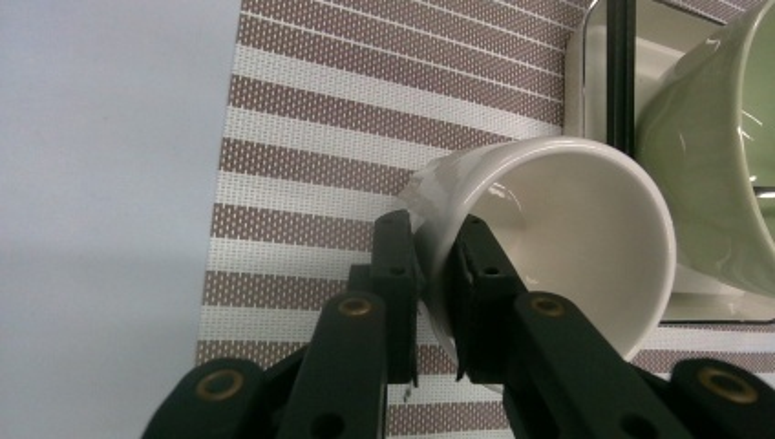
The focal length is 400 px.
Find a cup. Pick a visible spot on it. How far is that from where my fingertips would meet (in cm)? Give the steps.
Where the fingertips would meet: pixel (421, 245), depth ≈ 11.4 cm
Cup: pixel (706, 123), depth ≈ 13.3 cm
Forward = object depth − fingertip depth = 13.3 − 11.4 = 1.9 cm
Right of the fingertips ≈ 9.8 cm
Down from the fingertips ≈ -4.0 cm
Straight-line distance = √(forward² + right² + down²) = √(1.9² + 9.8² + (-4.0)²) = 10.8 cm
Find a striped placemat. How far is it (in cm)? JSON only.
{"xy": [381, 85], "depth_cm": 15.6}
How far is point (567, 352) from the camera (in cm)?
6.0
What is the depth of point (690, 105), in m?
0.141
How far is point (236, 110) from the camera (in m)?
0.138
